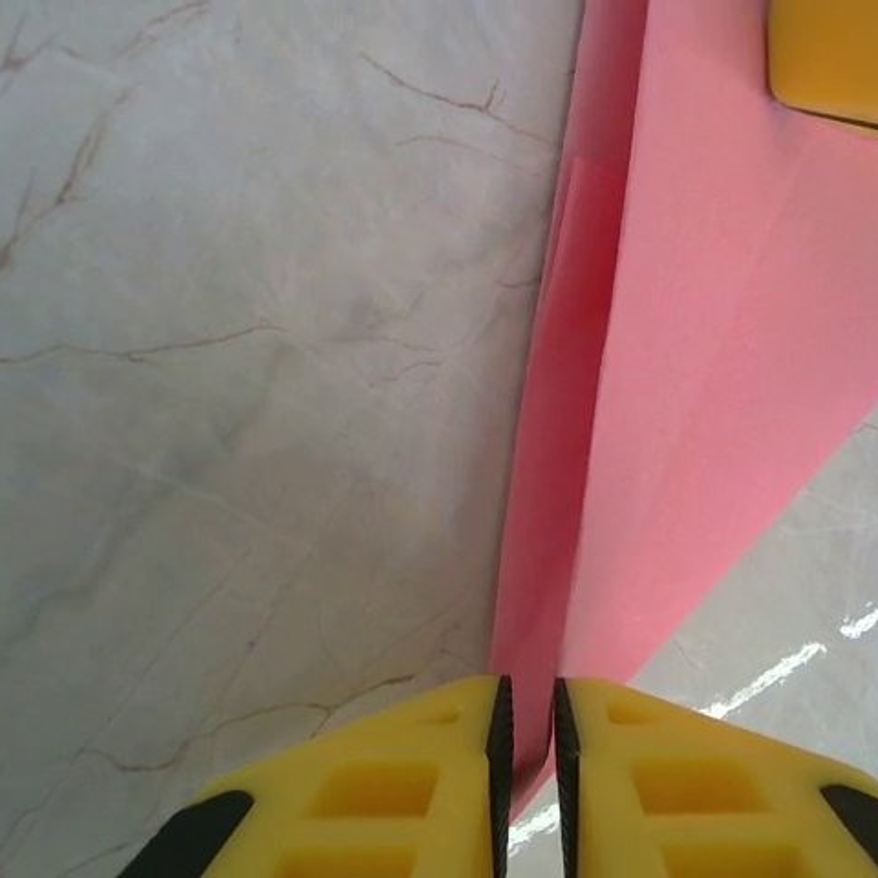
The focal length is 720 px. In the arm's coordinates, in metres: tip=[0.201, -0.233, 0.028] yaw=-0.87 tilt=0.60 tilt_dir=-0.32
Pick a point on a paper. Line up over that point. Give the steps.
Paper: pixel (739, 350)
Going straight down, the gripper lands at: (487, 671)
Offset right in the image ≈ 0.044 m
Offset up in the image ≈ 0.045 m
Image right, in the arm's axes = (cos(yaw), sin(yaw)) = (cos(-0.87), sin(-0.87)) = (0.645, -0.764)
Image up, in the arm's axes = (-sin(yaw), cos(yaw)) = (0.764, 0.645)
Move = offset right × image right + offset up × image up = 0.044 × (0.645, -0.764) + 0.045 × (0.764, 0.645) = (0.063, -0.005) m
Target = tip + move = (0.201, -0.233) + (0.063, -0.005) = (0.264, -0.238) m
Length of the move = √(0.063² + (-0.005)²) = 0.063 m
Already lined up (within 0.02 m)? 0.063 ≥ 0.02, so no
